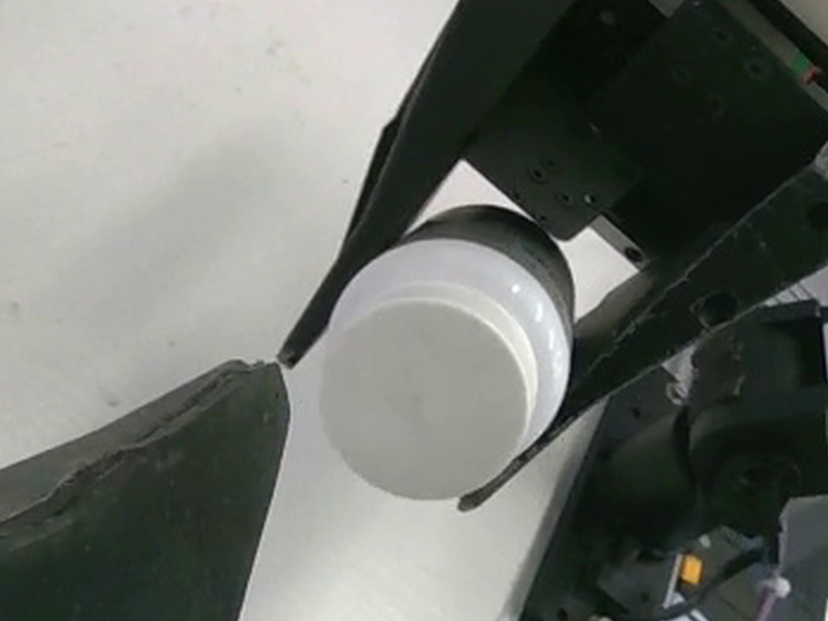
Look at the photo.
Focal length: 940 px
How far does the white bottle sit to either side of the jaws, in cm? 1.9 centimeters left
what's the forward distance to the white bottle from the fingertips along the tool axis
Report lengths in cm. 1.2 centimeters
